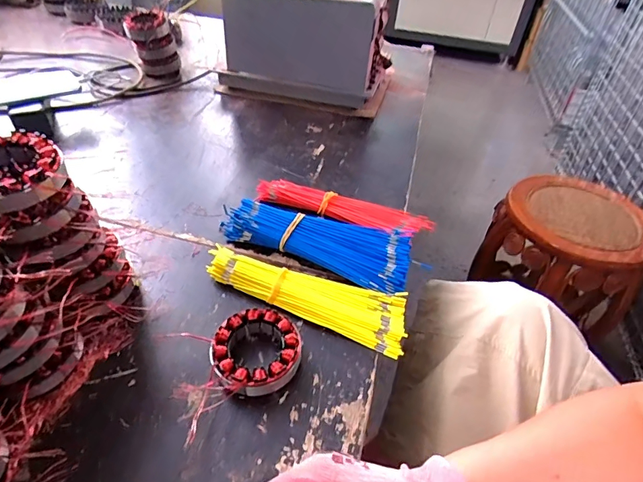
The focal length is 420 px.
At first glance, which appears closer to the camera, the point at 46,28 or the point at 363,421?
the point at 363,421

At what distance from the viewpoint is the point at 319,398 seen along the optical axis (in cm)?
40.7

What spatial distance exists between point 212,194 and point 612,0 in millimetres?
1746

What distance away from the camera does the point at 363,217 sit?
1.964 feet

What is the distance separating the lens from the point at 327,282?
495mm

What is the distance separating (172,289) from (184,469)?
20.5 cm

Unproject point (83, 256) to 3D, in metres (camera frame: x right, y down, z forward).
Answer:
(-0.234, 0.015, 0.410)

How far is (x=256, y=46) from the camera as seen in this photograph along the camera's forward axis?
94.3cm

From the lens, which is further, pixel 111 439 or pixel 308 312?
pixel 308 312

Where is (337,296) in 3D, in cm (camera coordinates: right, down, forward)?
(1.8, 6.3, 48.1)

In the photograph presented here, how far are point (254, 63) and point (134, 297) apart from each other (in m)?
0.71

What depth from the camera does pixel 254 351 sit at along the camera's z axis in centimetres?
44.4

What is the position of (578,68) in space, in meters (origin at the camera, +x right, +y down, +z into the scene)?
(1.034, -0.696, 1.709)

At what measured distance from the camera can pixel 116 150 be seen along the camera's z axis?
2.356 feet

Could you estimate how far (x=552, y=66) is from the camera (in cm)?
204.1

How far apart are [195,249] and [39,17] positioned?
3.564 feet

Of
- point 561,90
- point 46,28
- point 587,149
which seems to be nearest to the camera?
point 46,28

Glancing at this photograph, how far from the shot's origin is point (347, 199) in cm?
61.3

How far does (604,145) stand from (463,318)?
1042 millimetres

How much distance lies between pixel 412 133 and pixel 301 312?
1.590ft

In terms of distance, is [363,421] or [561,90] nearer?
[363,421]

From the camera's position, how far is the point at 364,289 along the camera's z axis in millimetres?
496

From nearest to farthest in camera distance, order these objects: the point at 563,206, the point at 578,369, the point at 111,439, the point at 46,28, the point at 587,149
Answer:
the point at 111,439, the point at 578,369, the point at 563,206, the point at 46,28, the point at 587,149
